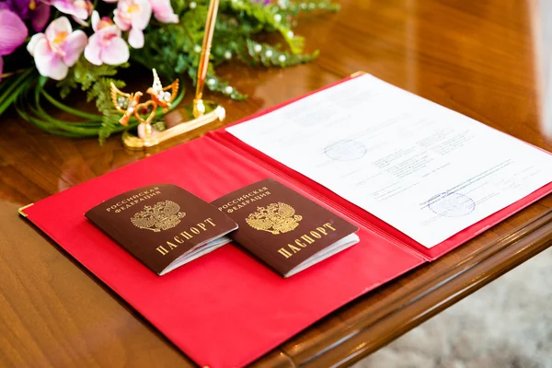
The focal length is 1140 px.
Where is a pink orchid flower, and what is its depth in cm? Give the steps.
Location: (57, 48)
Edges: (40, 74), (71, 28)
Apparent size = sqrt((71 - 40)^2 + (74 - 28)^2) = 55 px
Physical size ≈ 5.9 cm
Distance from the camera = focal length * physical size / apparent size = 1140 * 5.9 / 55 = 122.3 cm
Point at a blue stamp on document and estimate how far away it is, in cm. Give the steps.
Location: (452, 204)
Edges: (428, 203), (475, 205)
Apparent size = sqrt((475 - 428)^2 + (205 - 203)^2) = 47 px
Physical size ≈ 4.5 cm
Distance from the camera = focal length * physical size / apparent size = 1140 * 4.5 / 47 = 109.1 cm
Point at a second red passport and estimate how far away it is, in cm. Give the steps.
Location: (284, 226)
Edges: (214, 201), (347, 247)
Apparent size = sqrt((347 - 214)^2 + (247 - 201)^2) = 141 px
Physical size ≈ 12.8 cm
Distance from the camera = focal length * physical size / apparent size = 1140 * 12.8 / 141 = 103.5 cm
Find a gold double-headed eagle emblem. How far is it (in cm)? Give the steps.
Location: (158, 216)
Edges: (132, 222), (184, 212)
Apparent size = sqrt((184 - 132)^2 + (222 - 212)^2) = 53 px
Physical size ≈ 4.9 cm
Distance from the camera = focal length * physical size / apparent size = 1140 * 4.9 / 53 = 105.4 cm
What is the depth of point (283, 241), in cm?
101.4
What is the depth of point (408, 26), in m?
1.49
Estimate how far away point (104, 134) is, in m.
1.22
